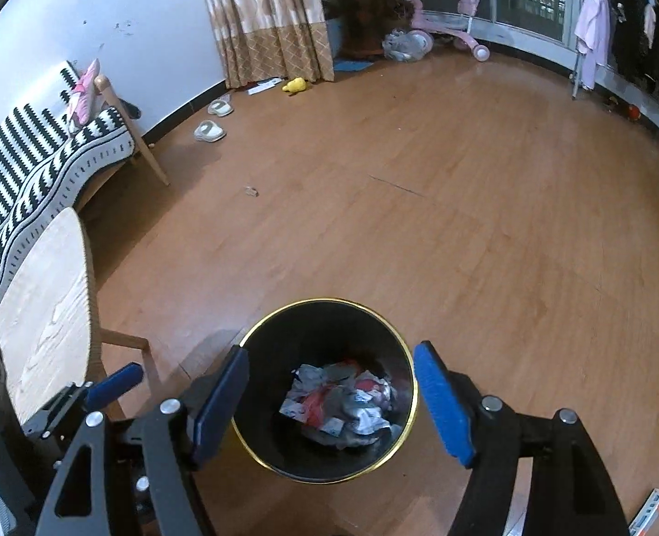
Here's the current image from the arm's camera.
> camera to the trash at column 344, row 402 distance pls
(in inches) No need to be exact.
17
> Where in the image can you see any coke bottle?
No coke bottle in view
